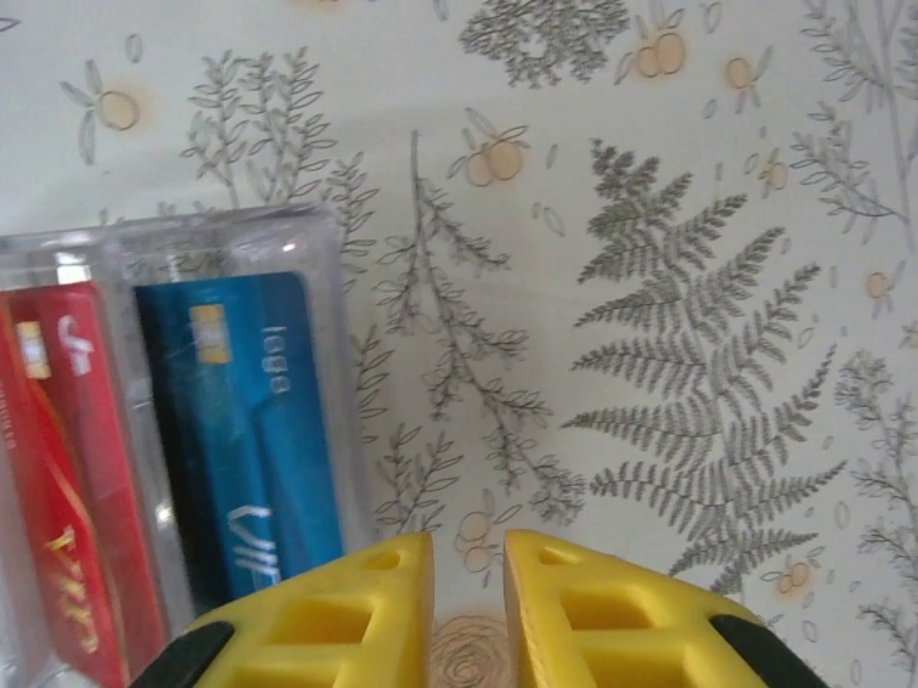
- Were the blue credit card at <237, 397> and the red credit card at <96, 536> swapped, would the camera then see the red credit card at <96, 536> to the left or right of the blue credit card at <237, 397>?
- Right.
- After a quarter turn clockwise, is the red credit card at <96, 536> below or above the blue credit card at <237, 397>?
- Above.
